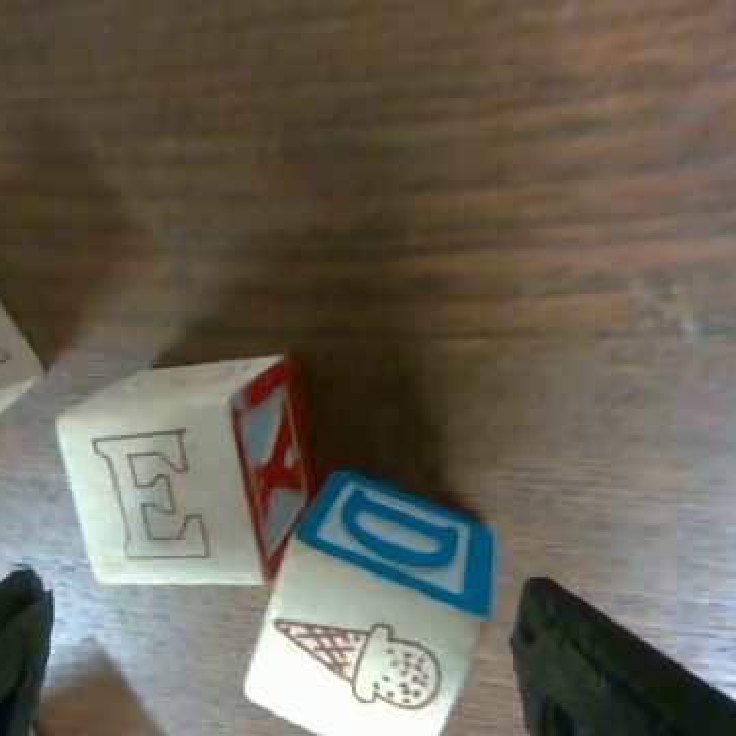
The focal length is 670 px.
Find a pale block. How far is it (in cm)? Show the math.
Position in the image: (381, 595)
Endpoints: (277, 584), (472, 651)
Span in the image = sqrt((472 - 277)^2 + (651 - 584)^2) = 206 px
Real span: about 2.8 cm
Distance = focal length * real span / span in the image = 670 * 2.8 / 206 = 9.1 cm
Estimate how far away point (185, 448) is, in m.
0.10
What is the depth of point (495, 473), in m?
0.11
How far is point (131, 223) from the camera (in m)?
0.12
